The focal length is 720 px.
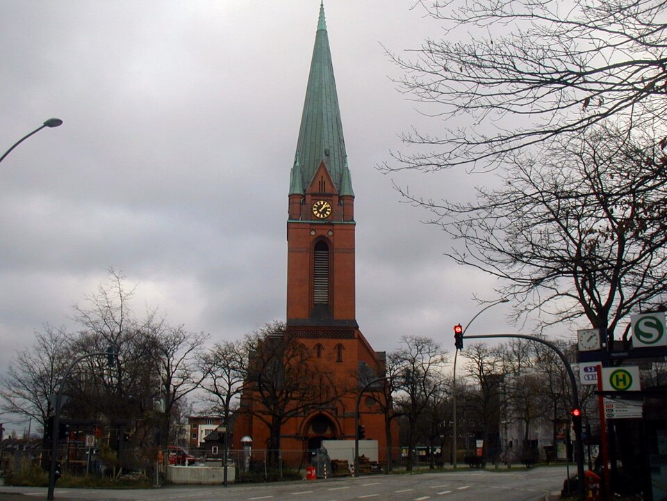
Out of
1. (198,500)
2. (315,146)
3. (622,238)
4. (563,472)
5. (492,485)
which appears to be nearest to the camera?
(622,238)

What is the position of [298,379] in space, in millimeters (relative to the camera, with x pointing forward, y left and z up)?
(47594, 2318, -8513)

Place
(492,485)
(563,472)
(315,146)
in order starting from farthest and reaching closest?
(315,146) → (563,472) → (492,485)

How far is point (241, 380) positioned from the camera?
46.0 metres

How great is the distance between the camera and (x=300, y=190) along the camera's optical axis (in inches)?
2564

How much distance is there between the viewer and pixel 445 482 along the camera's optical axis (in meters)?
31.3

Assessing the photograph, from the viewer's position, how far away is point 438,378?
5716 centimetres

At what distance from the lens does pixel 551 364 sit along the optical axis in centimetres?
5669

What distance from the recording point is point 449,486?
28688 millimetres

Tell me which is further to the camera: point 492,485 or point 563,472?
point 563,472

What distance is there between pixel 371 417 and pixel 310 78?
106 ft

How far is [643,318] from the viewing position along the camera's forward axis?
47.3 feet

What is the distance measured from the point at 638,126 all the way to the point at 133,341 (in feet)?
132

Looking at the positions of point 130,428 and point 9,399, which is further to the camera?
point 9,399

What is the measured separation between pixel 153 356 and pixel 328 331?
20.8 metres

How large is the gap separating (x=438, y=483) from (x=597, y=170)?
22660mm

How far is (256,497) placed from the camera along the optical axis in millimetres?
22469

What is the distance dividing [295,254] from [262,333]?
47.0 feet

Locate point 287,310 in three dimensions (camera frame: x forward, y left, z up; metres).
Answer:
(61.91, 3.91, -5.16)

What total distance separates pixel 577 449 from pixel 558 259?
12785mm

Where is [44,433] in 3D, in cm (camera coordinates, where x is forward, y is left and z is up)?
(5472, 2198, -1385)

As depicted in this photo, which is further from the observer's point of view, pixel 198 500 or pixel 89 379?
pixel 89 379

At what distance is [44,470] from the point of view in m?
32.8
